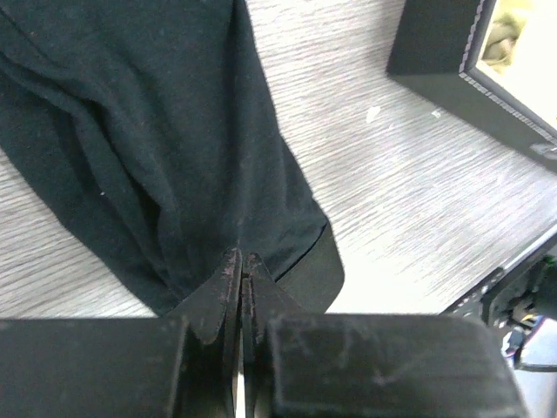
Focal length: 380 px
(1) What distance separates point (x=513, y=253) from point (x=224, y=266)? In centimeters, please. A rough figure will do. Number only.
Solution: 39
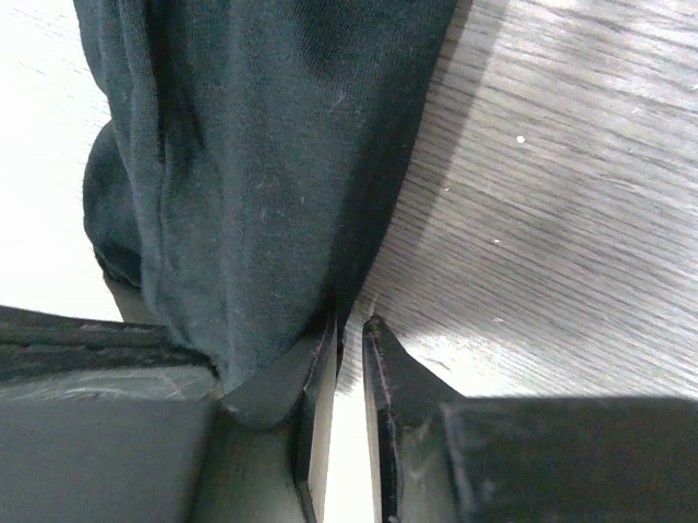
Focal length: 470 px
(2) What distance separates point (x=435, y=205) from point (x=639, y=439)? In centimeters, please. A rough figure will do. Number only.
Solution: 9
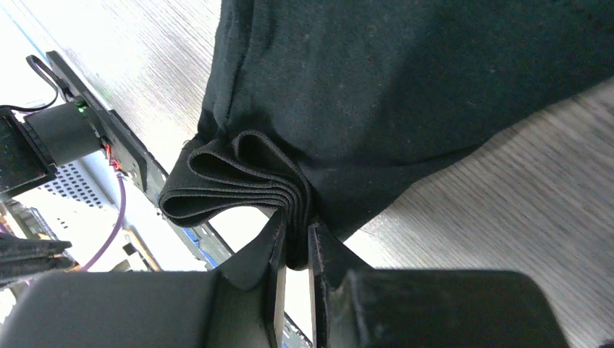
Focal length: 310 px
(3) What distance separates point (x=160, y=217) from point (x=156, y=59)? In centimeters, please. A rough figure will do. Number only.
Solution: 27
